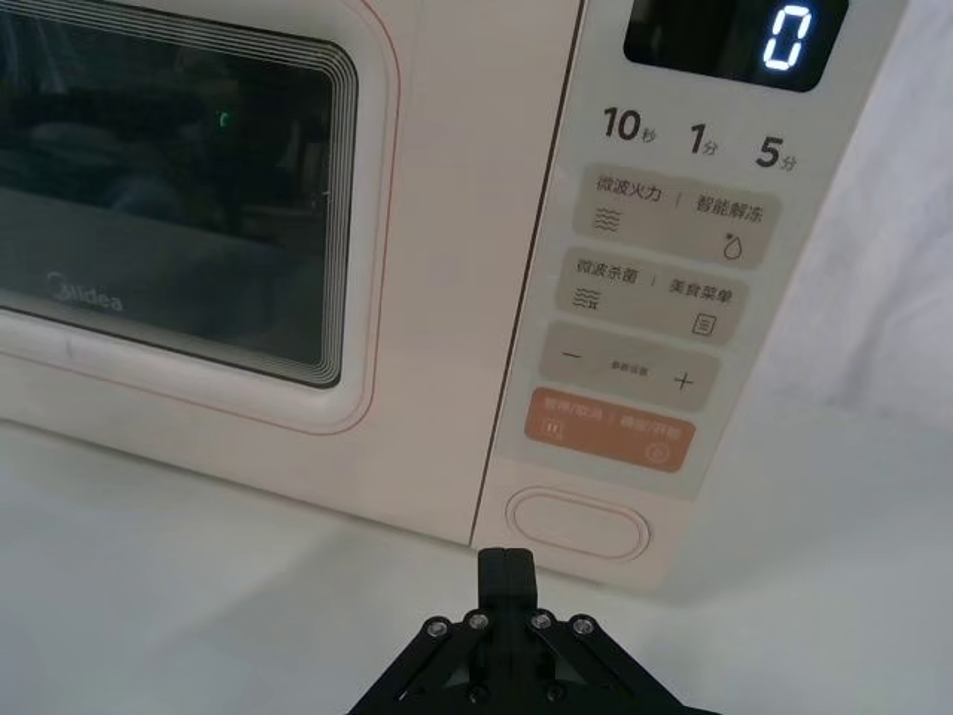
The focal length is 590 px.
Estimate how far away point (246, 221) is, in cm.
21.0
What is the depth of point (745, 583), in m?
0.277
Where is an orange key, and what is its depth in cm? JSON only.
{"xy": [611, 429], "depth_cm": 21.1}
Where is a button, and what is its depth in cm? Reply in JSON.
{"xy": [579, 525], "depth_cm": 23.3}
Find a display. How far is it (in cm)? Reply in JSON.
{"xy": [733, 39], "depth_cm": 15.2}
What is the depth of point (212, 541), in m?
0.246
